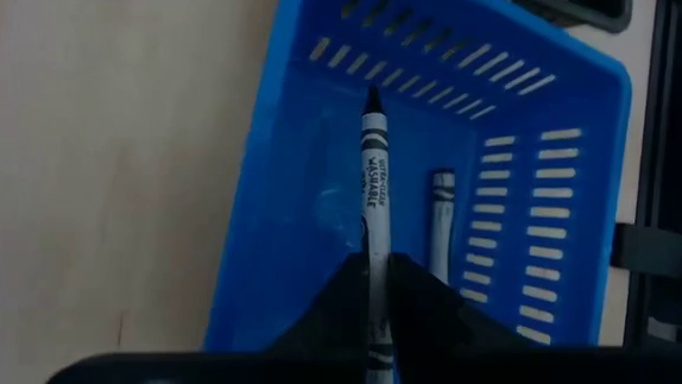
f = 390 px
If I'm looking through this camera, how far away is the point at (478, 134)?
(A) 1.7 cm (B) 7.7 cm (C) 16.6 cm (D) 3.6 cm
(C)
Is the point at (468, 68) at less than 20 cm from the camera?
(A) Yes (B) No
(A)
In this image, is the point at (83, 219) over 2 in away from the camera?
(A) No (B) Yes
(B)
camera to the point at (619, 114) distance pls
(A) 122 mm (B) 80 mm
(A)
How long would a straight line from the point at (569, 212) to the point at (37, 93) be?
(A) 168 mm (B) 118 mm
(A)
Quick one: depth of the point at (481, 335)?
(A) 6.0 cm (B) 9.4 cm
(A)
